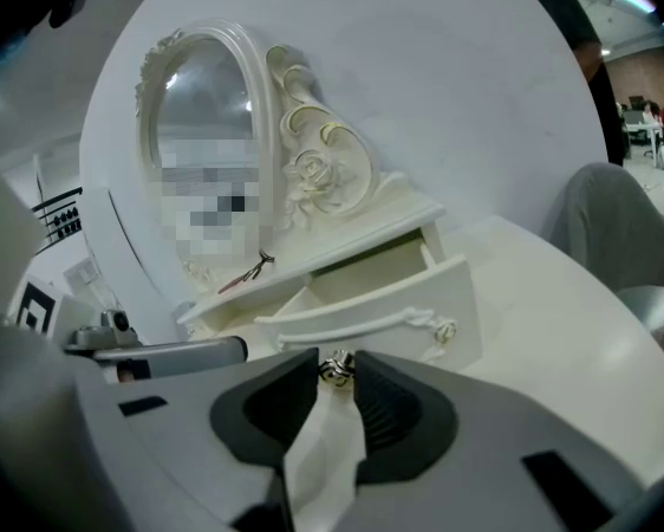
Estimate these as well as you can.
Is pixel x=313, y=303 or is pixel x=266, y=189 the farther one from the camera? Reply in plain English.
Pixel x=266, y=189 is deeper.
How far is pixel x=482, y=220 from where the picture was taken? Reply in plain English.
About 23.7 cm.
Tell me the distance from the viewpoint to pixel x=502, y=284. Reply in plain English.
13.0 cm.
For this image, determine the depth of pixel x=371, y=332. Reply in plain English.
Depth: 10.5 cm.
